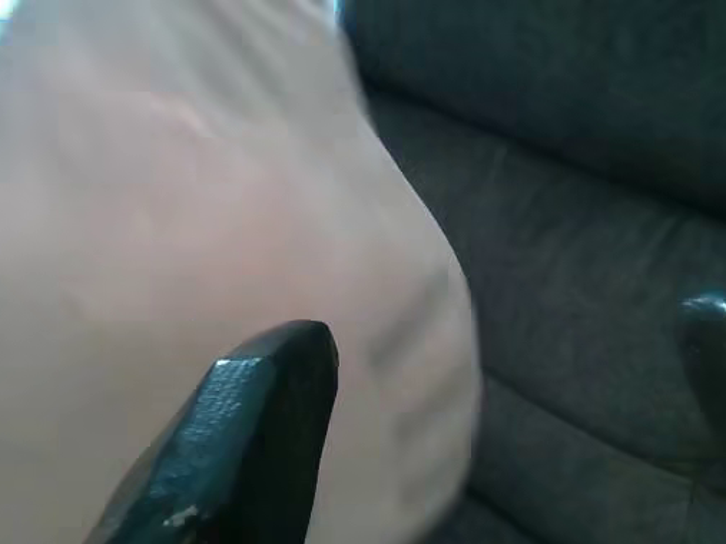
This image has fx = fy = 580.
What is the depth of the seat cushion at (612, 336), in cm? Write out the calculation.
Real size ≈ 29.4 cm
Endpoints: (540, 536), (662, 199)
Apparent size = √((662 − 540)² + (536 − 199)²) = 358 px
Depth = focal length × real size ÷ apparent size = 580 × 29.4 ÷ 358 = 47.6 cm
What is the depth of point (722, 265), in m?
0.421
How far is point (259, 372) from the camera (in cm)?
7.1
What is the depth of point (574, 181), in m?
0.472
